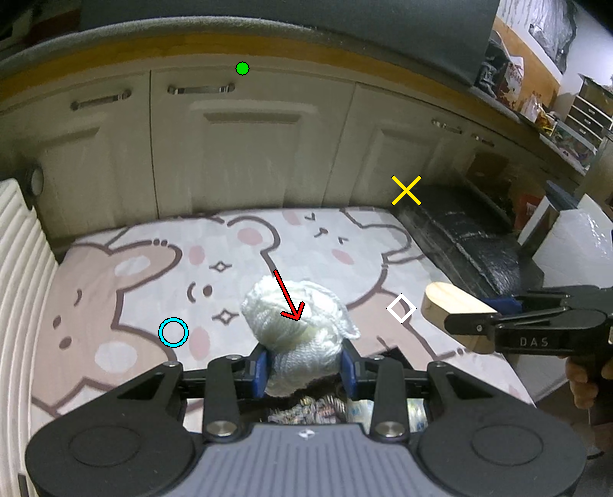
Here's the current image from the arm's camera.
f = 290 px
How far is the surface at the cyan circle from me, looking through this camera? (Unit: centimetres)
around 31.0 cm
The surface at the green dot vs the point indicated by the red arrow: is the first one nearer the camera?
nope
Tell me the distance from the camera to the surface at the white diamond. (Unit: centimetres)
around 41.8 cm
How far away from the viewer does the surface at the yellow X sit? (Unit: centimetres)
around 59.2 cm
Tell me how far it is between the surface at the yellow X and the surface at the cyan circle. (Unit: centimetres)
around 52.9 cm
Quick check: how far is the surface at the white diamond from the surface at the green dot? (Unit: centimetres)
around 45.1 cm
